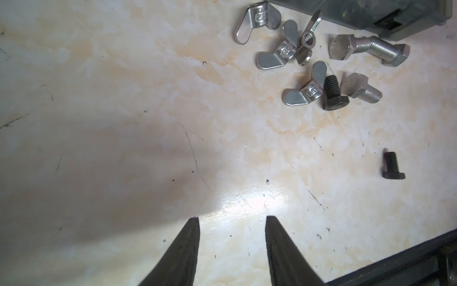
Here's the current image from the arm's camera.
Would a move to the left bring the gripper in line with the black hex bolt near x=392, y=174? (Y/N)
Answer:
N
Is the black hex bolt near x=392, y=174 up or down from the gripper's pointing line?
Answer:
down
